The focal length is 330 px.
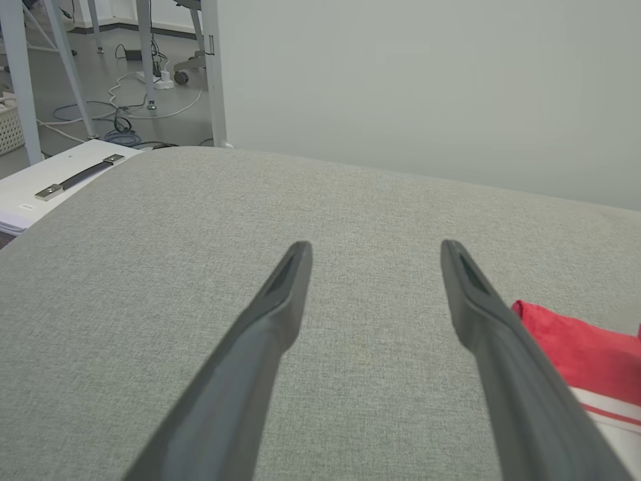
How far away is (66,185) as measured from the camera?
0.708 meters

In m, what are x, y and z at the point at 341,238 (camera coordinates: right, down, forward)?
(0.022, -0.003, 0.327)

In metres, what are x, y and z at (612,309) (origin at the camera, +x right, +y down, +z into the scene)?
(0.277, 0.067, 0.275)

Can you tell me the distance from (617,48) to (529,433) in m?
0.759

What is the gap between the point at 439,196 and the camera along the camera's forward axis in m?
0.416

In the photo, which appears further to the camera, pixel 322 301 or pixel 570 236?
pixel 570 236

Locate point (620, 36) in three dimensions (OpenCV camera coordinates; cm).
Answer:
(52.3, -35.9, 47.8)

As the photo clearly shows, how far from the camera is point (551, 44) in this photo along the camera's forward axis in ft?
1.677

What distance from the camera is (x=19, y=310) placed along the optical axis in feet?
0.843

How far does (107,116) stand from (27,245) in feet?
4.528

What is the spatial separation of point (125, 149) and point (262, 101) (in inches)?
16.04

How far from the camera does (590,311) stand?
0.272 metres

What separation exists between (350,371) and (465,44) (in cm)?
59.1

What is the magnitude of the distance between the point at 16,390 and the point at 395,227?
0.316 m

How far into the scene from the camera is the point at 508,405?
5.9cm

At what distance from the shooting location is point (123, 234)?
1.061 feet

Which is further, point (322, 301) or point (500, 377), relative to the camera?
point (322, 301)

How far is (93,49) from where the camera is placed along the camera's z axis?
2.195 metres

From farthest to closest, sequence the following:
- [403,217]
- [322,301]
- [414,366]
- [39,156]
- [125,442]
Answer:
1. [39,156]
2. [403,217]
3. [322,301]
4. [414,366]
5. [125,442]

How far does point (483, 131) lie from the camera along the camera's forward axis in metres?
0.630

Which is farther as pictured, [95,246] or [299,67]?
[299,67]

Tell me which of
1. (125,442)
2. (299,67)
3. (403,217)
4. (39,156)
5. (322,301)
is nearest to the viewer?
(125,442)

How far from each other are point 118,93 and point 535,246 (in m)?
1.944
